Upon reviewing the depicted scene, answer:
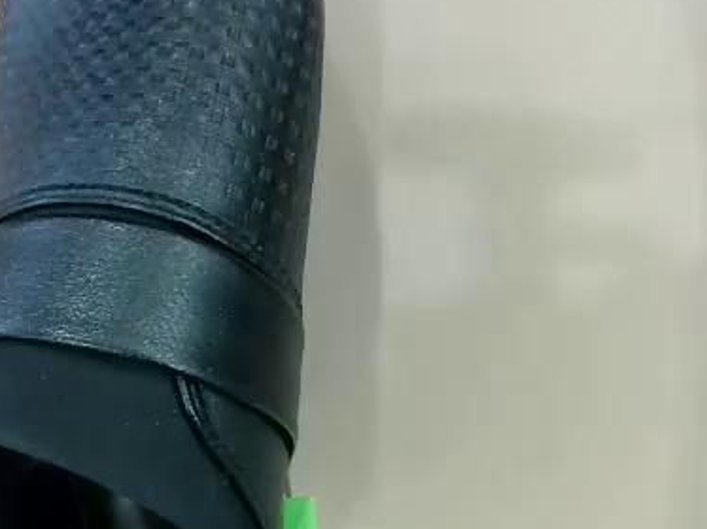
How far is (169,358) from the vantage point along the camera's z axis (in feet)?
0.308

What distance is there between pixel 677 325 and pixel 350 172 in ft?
0.405

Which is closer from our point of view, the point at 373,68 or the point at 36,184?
the point at 36,184

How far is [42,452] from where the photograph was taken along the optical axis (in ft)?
0.275

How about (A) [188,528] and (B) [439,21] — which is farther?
(B) [439,21]

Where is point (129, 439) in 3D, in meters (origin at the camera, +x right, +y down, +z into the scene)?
(-0.031, 0.024, 0.089)

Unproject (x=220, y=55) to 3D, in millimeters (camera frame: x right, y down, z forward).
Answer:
(-22, -36, 113)

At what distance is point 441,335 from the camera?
9.02 inches

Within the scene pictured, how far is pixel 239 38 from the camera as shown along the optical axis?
0.115 m

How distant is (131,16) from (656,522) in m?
0.236

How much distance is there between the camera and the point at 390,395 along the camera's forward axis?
23.3 cm

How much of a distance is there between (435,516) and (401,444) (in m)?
0.031

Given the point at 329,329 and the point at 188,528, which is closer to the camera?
the point at 188,528

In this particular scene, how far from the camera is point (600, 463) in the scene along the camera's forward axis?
0.747ft

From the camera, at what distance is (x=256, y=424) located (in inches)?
4.14

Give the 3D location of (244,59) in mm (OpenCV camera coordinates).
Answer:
(-18, -36, 115)

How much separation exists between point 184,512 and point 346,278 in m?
0.143

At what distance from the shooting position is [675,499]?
22.6 cm

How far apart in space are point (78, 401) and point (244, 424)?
0.027 meters

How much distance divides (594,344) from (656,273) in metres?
0.033

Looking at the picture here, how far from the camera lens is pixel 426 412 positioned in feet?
0.762
